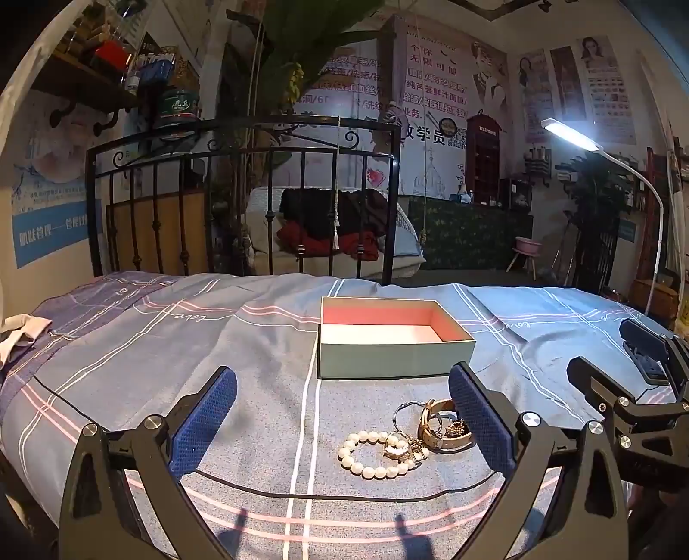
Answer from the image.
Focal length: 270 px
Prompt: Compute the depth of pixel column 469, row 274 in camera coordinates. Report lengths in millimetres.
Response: About 2536 millimetres

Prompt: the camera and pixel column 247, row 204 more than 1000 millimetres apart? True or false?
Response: True

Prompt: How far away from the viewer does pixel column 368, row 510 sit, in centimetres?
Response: About 13 centimetres

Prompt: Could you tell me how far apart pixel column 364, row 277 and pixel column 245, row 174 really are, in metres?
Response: About 1.28 metres

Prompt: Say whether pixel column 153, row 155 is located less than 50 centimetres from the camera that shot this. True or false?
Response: False

